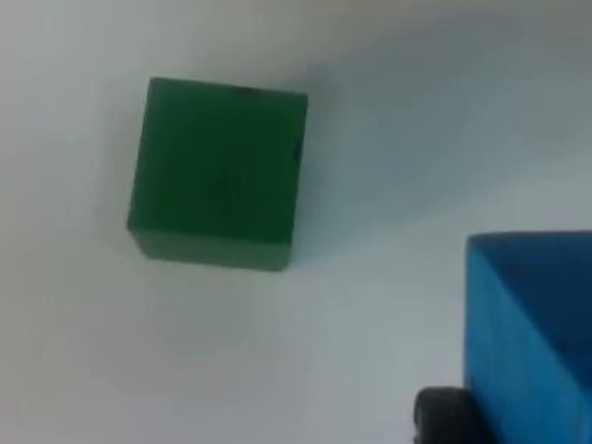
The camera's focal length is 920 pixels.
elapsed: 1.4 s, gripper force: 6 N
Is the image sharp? No, it looks soft and somewhat blurry.
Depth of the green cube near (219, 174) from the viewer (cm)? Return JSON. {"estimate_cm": 27.9}
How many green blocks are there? There is one green block.
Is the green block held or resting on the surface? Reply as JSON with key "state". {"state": "resting on the surface"}
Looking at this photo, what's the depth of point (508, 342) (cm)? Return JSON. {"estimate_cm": 9.6}
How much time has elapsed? 1.4 s
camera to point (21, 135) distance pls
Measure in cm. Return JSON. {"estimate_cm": 33.2}
